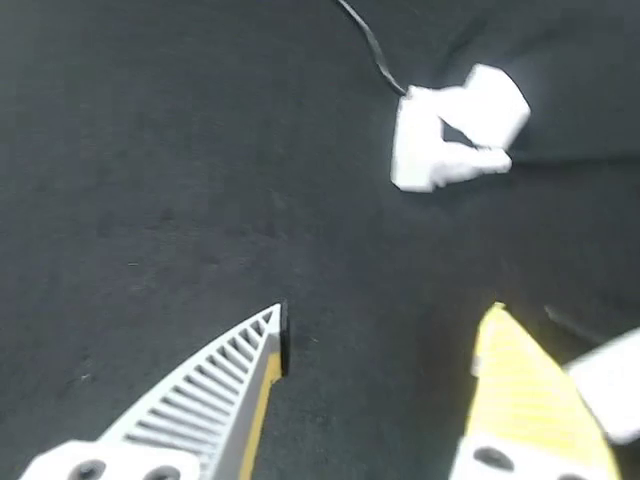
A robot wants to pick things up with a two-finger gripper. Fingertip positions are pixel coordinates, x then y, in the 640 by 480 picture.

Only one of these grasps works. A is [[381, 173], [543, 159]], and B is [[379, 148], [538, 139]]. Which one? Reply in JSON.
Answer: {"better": "B", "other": "slips"}

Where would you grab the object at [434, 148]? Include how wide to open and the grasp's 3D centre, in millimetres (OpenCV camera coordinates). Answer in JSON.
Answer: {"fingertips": [[449, 84], [469, 193]], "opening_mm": 73, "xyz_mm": [81, -54, 247]}

